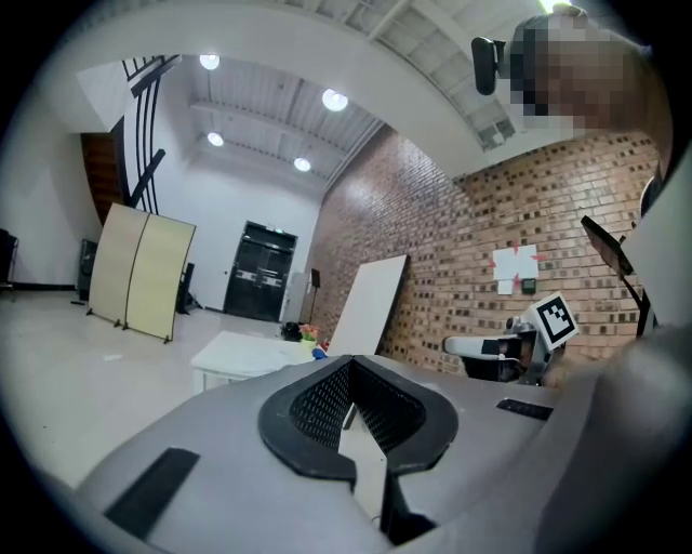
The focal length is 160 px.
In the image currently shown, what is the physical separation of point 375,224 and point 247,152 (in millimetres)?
6335

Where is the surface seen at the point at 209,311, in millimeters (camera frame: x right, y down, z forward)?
(-4457, 1123, 4245)

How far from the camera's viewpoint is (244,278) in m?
5.089

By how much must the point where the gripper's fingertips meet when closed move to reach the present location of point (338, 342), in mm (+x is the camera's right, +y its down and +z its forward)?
(-129, 776, 1843)

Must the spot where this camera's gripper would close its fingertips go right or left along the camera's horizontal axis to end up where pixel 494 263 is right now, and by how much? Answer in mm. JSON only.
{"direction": "right", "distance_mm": 1016}

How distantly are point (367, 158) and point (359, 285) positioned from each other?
326.1 centimetres

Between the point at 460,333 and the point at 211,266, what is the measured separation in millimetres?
6395

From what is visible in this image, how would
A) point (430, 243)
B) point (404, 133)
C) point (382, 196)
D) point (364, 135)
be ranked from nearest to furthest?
point (404, 133) < point (430, 243) < point (382, 196) < point (364, 135)

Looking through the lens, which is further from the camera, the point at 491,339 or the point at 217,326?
the point at 217,326

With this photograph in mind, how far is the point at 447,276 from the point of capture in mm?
1255

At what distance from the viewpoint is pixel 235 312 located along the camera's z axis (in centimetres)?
484.2

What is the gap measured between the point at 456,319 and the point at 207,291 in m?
6.352

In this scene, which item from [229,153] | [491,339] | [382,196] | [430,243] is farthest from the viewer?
[229,153]

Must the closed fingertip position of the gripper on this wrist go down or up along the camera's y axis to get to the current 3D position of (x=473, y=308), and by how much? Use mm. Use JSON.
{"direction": "down", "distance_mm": 184}

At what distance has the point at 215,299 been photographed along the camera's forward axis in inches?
177.21

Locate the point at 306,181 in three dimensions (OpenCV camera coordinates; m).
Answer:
(-1.710, -3.854, 5.992)

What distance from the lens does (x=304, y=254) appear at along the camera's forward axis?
6.142 meters

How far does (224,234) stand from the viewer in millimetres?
4710

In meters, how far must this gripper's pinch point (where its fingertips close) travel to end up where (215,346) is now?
1.069

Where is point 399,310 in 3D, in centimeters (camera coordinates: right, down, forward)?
(52.7, 35.3, 163.7)

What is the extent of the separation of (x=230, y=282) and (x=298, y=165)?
14.920 feet

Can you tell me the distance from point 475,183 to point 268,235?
6.039 meters

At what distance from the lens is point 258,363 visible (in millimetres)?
747

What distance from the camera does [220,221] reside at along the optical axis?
15.163 feet

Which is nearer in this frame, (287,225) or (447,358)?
(447,358)

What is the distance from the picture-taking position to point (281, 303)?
222.01 inches

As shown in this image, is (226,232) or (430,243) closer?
(430,243)
